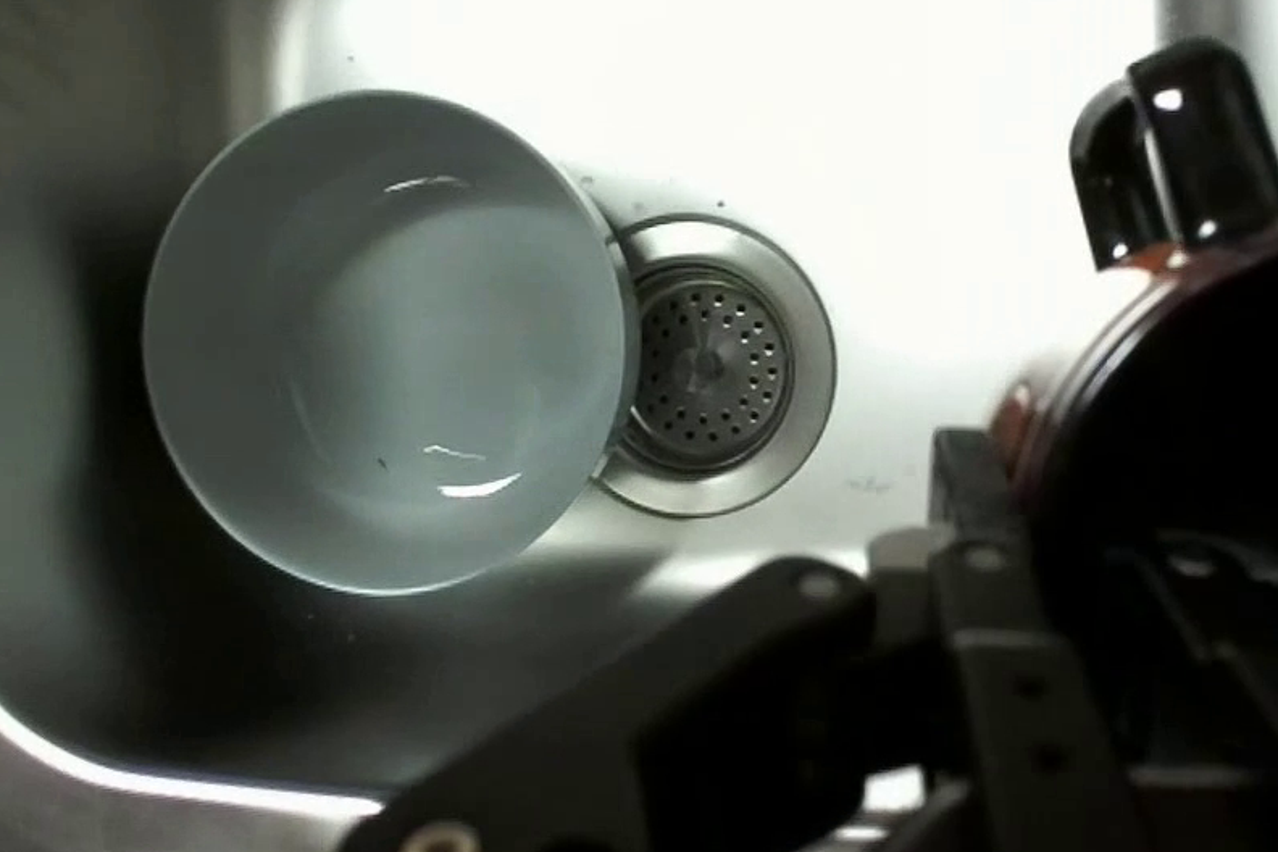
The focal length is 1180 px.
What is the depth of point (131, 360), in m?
0.449
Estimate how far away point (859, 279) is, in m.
0.457
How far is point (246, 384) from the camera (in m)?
0.466
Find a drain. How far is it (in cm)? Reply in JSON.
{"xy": [718, 371], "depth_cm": 47.1}
